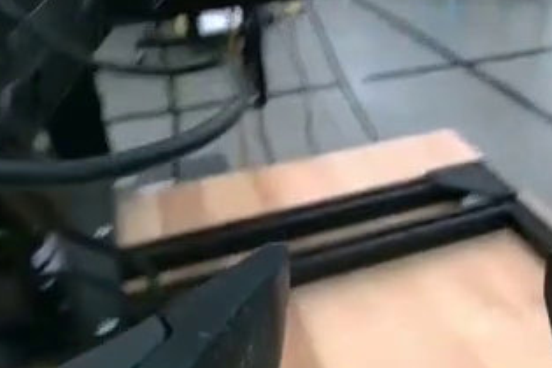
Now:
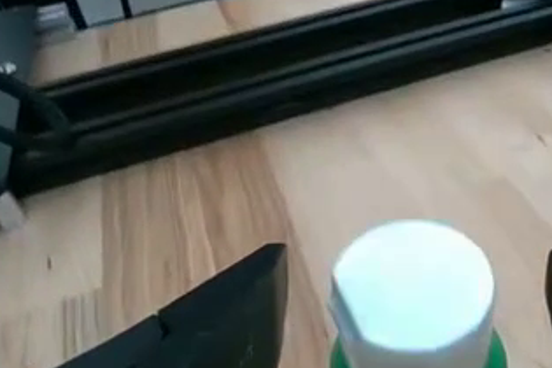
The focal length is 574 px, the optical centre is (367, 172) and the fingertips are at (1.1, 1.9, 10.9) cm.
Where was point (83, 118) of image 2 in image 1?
[165, 268]
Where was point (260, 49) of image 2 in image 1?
[288, 226]
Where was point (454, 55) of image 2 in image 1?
[429, 240]
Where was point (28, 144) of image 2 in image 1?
[130, 293]
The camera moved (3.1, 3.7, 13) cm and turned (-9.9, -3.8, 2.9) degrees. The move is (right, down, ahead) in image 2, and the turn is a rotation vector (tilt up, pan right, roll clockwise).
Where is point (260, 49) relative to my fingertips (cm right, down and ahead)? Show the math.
In image 1: (288, 226)
Lens distortion: small
With the camera's turn undone = (288, 226) rotated by (9.9, 3.8, -2.9) degrees = (327, 129)
Disparity in y = 129 - 49 = 80 px
Pixels from centre = 129 - 172 = -43 px
Depth = (focal length * move down - pixels from centre * move ahead) / disparity = (574 * 3.7 - (-43) * 13) / 80 = (2123.8 - (-559)) / 80 = 2682.8 / 80 = 33.5 cm
Right of the camera = (x - centre x) * depth / focal length = (260 - 367) * 33.5 / 574 = -6.2 cm
Down from the camera = (y - centre y) * depth / focal length = (49 - 172) * 33.5 / 574 = -7.2 cm
Offset = (right, down, depth) - fingertips = (-6.2, -7.2, 33.5) - (1.1, 1.9, 10.9) = (-7.3, -9.1, 22.6) cm
Between the fingers? no
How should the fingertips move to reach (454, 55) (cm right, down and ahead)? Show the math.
In image 1: (429, 240)
Lens distortion: small
With the camera's turn undone = (429, 240) rotated by (9.9, 3.8, -2.9) degrees = (468, 136)
Disparity in y = 136 - 55 = 81 px
Pixels from centre = 136 - 172 = -36 px
Depth = (focal length * move down - pixels from centre * move ahead) / disparity = (574 * 3.7 - (-36) * 13) / 81 = (2123.8 - (-468)) / 81 = 2591.8 / 81 = 32.0 cm
Right of the camera = (x - centre x) * depth / focal length = (454 - 367) * 32.0 / 574 = 4.9 cm
Down from the camera = (y - centre y) * depth / focal length = (55 - 172) * 32.0 / 574 = -6.5 cm
Offset = (right, down, depth) - fingertips = (4.9, -6.5, 32.0) - (1.1, 1.9, 10.9) = (3.8, -8.4, 21.1) cm
Between the fingers? no
